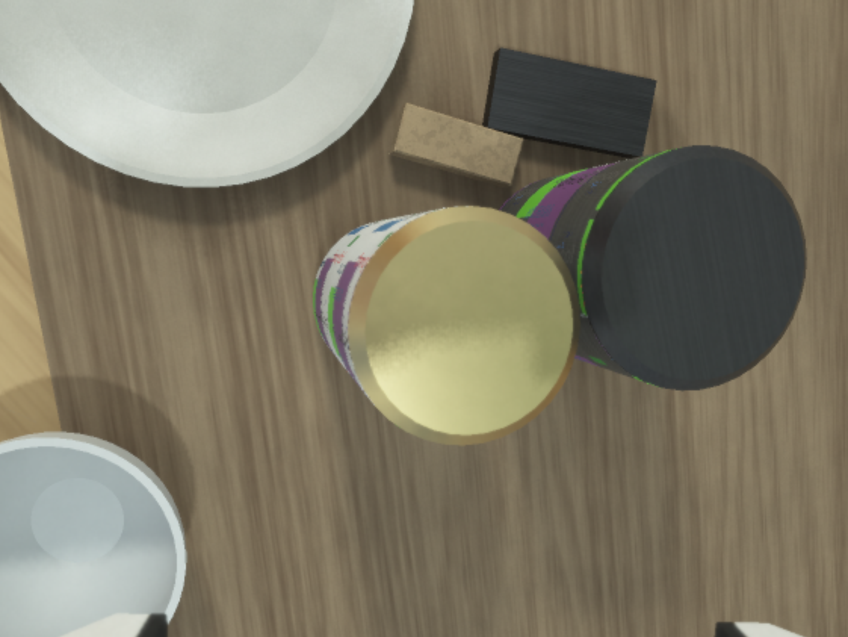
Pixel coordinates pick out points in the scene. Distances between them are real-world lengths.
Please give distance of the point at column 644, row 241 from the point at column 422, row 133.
11.6 centimeters
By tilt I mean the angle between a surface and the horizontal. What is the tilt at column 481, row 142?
0 degrees
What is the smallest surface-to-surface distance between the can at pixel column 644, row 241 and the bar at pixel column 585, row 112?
1.3 centimeters
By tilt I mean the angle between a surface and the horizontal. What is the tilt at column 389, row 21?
28 degrees
